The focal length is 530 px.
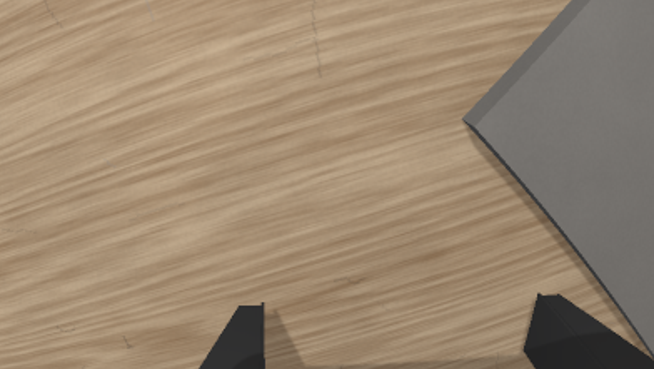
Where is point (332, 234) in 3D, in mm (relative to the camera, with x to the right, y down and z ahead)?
(1, 11, 113)

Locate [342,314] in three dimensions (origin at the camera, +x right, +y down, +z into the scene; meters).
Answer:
(0.004, 0.030, 0.119)

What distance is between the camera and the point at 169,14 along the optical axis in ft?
0.310

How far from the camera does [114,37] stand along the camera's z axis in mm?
94

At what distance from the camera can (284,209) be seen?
11.0cm

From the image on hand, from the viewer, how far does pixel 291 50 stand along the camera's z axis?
99 millimetres

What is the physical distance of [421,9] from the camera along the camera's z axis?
0.326 ft

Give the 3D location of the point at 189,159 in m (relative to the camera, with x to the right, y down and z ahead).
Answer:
(-0.028, -0.005, 0.104)

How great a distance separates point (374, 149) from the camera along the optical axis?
4.23 inches

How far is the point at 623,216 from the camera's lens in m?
0.111

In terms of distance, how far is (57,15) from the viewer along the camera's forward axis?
91mm

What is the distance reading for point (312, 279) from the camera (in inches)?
4.55
